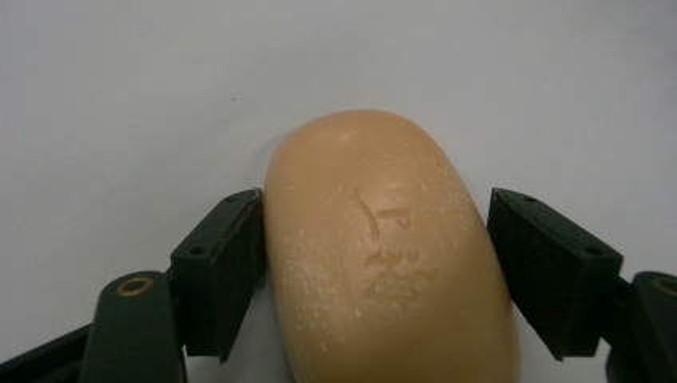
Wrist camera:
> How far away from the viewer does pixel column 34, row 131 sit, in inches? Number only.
4.7
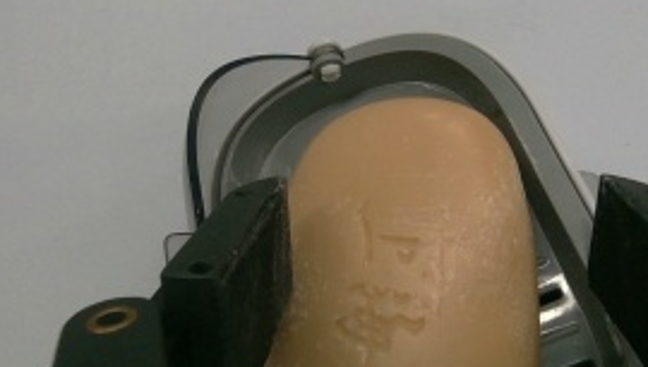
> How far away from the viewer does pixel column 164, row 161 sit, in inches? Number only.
7.4
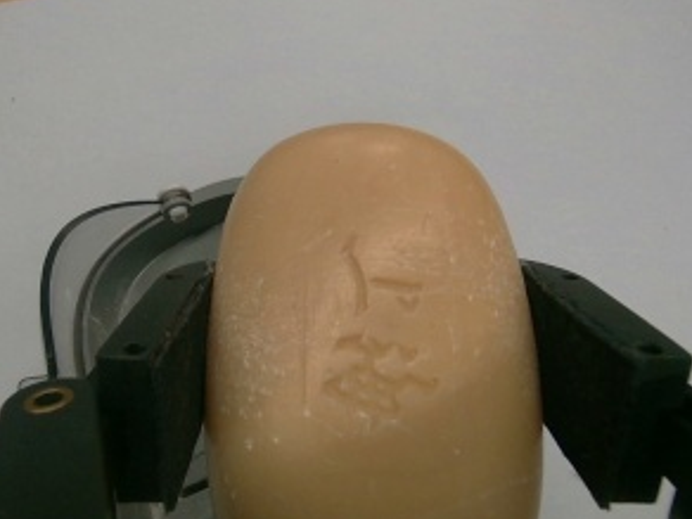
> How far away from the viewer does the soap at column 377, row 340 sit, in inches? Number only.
2.9
